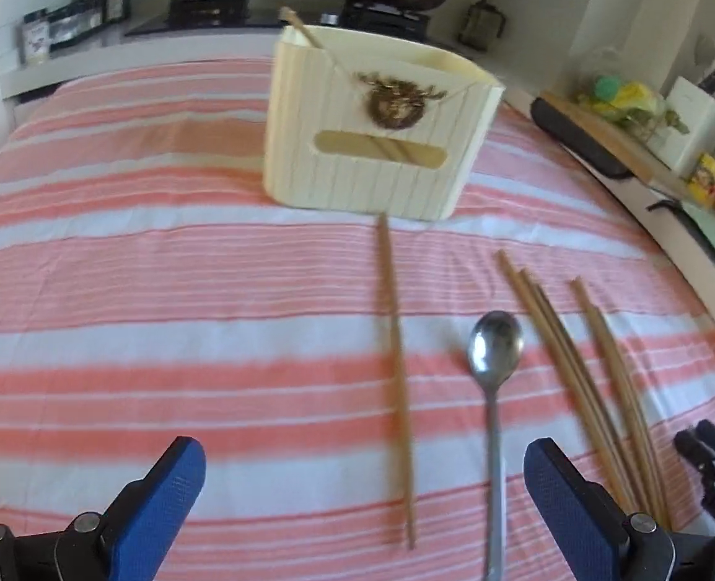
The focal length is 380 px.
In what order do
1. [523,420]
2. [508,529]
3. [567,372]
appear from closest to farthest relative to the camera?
[508,529] < [523,420] < [567,372]

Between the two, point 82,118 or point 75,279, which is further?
point 82,118

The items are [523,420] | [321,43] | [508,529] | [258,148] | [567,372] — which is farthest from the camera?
[258,148]

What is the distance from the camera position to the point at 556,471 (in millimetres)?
80

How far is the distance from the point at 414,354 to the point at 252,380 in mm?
90

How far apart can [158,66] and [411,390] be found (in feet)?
2.15

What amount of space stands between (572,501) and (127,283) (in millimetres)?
239

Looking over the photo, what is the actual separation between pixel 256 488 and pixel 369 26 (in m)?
0.94

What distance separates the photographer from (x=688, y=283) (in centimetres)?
37.7

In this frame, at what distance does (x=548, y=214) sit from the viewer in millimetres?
371

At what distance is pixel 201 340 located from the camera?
0.19 meters

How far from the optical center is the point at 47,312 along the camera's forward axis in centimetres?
17.5

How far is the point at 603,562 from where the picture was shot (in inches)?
1.99

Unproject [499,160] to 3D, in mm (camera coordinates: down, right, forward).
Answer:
(-164, 173, 432)

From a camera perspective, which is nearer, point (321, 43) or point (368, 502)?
point (368, 502)

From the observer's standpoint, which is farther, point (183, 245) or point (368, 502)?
point (183, 245)

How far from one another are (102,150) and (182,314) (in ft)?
0.80

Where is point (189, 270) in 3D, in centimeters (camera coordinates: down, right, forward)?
(-1.4, -10.3, 22.0)

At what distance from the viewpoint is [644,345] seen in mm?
265

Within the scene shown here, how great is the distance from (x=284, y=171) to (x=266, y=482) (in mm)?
206

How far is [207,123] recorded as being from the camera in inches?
14.23

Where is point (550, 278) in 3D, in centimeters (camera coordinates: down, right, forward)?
(-1.3, 16.2, 29.4)

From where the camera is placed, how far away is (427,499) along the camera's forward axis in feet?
0.50
